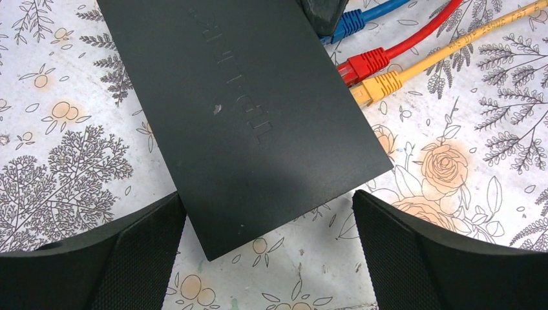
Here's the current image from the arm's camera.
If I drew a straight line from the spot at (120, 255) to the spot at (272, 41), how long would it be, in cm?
Around 12.0 cm.
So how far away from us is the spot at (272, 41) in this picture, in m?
Depth: 0.147 m.
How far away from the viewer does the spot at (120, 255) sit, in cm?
The depth is 8.4 cm.
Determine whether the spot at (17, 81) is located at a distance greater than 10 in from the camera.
no
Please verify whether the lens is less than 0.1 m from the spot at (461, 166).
no
